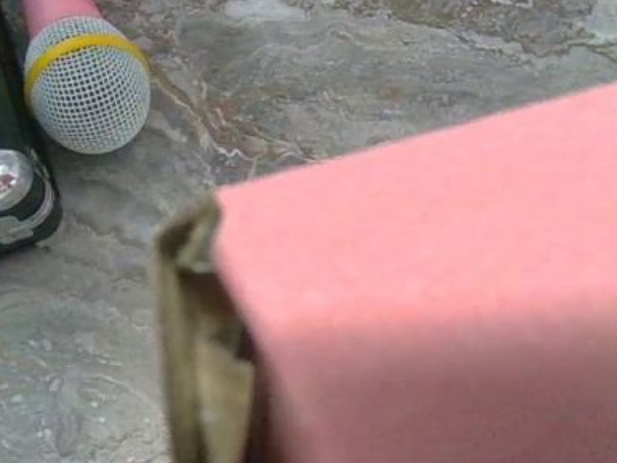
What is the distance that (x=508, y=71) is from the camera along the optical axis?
300 mm

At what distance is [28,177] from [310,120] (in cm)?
12.7

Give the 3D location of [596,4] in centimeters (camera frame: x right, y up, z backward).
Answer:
(13.6, 10.8, -31.5)

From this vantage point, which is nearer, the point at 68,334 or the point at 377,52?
the point at 68,334

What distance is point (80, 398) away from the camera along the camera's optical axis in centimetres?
24.0

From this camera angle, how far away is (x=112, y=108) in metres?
0.24

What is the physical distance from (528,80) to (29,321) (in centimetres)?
24.4

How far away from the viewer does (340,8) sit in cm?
30.9

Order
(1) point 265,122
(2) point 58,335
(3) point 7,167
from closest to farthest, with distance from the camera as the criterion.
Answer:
1. (3) point 7,167
2. (2) point 58,335
3. (1) point 265,122

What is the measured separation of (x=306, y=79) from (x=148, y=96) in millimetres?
77

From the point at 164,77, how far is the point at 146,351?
0.422ft

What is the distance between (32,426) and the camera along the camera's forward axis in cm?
23.5

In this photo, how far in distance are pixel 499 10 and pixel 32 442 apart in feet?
0.93

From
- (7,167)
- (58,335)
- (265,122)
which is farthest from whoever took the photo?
(265,122)

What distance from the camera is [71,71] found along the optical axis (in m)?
0.23

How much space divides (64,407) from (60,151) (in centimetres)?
11.4

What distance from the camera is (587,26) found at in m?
0.31

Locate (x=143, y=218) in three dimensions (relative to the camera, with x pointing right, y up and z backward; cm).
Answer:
(-7.2, 0.6, -26.8)

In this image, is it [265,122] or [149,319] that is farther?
[265,122]

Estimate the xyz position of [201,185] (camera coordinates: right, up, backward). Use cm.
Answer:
(-4.7, 2.0, -27.4)

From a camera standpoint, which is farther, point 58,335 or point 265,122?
point 265,122

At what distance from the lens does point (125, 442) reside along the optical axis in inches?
9.25

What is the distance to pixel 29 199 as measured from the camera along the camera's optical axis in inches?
8.54
